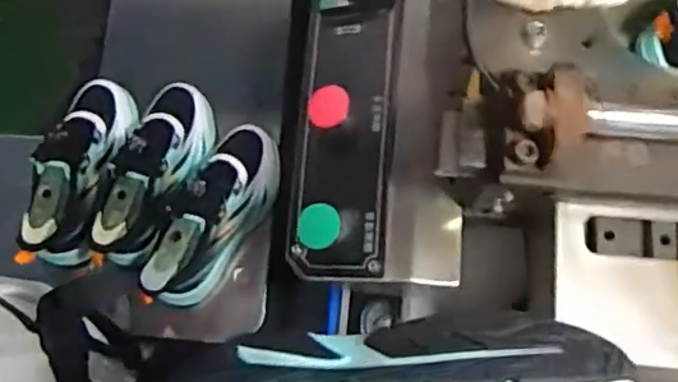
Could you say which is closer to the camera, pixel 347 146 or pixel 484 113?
pixel 484 113

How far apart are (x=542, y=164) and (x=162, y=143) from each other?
0.482 meters

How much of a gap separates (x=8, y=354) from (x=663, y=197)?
447mm

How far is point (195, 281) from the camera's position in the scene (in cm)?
79.9

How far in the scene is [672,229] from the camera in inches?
21.03

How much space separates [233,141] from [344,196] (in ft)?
0.807

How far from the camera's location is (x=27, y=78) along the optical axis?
1.253m

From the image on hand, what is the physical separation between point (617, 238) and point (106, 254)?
1.772 ft

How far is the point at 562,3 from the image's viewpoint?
45.8cm

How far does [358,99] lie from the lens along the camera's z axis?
0.669 meters

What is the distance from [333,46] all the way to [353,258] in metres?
0.211

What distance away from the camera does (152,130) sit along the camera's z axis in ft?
2.731

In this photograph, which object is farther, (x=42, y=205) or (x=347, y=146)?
(x=42, y=205)

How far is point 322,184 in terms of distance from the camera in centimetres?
64.9

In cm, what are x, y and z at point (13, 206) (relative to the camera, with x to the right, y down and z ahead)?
(-38.6, 1.8, 85.0)

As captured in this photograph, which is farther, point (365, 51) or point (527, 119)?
point (365, 51)

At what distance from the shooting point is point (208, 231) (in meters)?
0.778

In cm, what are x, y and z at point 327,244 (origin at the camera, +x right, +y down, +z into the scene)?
(-1.0, 4.6, 62.6)

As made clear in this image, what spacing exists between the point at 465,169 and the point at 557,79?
97 mm

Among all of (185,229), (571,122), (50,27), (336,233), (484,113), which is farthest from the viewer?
(50,27)

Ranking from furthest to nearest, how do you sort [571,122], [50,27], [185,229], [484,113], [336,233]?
[50,27]
[185,229]
[336,233]
[484,113]
[571,122]

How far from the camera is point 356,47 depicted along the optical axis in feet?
2.269

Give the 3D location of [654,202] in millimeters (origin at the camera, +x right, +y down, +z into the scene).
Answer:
(226, 8, 520)
